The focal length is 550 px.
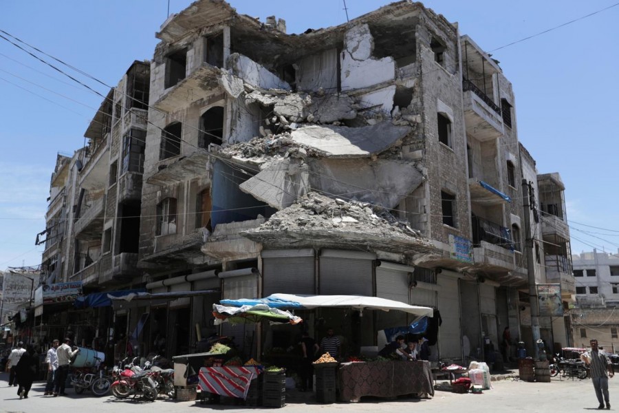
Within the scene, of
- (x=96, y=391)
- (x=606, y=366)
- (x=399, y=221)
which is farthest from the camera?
(x=399, y=221)

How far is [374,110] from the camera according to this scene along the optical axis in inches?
840

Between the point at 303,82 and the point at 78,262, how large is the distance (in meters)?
18.3

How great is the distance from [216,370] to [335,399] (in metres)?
2.75

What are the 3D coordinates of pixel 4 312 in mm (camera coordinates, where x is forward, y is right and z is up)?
(64438, -35805, -12392)

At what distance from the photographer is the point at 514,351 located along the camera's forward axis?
26547 millimetres

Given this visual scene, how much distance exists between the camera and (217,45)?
23172 mm

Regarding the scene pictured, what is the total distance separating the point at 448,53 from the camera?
75.9 ft

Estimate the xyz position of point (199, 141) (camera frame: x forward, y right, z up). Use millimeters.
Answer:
(21844, -4392, 2586)

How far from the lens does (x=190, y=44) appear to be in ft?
75.2

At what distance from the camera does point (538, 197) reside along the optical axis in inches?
1325

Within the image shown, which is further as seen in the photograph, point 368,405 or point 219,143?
point 219,143

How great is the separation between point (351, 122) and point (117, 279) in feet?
40.7

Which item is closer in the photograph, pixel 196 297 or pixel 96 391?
pixel 96 391

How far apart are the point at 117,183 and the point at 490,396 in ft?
60.6

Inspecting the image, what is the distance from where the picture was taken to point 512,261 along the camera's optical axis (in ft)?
78.5

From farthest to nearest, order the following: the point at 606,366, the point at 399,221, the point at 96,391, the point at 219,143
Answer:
the point at 219,143 → the point at 399,221 → the point at 96,391 → the point at 606,366

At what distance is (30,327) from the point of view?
107 ft

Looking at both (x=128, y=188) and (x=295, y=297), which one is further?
(x=128, y=188)

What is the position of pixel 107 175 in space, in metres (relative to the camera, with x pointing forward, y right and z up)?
(27.56, -10.14, 1.54)

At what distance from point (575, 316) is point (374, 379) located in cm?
4167

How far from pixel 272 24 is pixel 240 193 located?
28.3ft

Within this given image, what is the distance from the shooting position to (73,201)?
34969 mm
